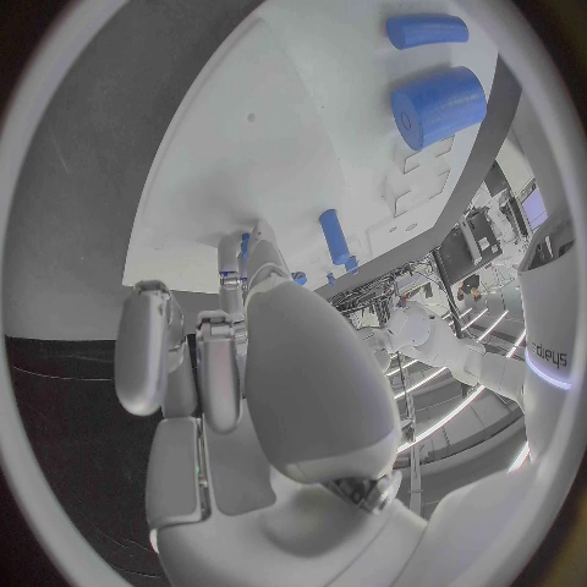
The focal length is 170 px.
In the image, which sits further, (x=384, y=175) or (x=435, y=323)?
(x=435, y=323)

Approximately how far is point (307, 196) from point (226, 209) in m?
0.063

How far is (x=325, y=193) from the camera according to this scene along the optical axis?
0.409 ft

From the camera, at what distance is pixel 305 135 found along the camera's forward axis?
78 mm

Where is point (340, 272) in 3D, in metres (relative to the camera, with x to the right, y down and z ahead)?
(0.117, -0.038, 0.356)

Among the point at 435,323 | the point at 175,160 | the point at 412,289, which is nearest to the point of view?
the point at 175,160

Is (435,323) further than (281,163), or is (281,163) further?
(435,323)

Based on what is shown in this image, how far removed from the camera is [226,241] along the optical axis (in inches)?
5.30

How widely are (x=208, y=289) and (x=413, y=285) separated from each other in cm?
105.9

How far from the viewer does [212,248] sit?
15.3 cm

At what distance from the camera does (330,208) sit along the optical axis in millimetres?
144

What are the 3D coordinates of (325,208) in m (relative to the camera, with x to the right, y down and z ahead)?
(0.035, -0.063, 0.143)

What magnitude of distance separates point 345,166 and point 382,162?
0.036 metres

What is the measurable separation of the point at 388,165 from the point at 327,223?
0.072m

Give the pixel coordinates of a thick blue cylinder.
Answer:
(439,105)

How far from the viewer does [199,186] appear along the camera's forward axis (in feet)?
0.277

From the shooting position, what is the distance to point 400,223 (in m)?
0.211

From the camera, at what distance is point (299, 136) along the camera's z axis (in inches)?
3.09
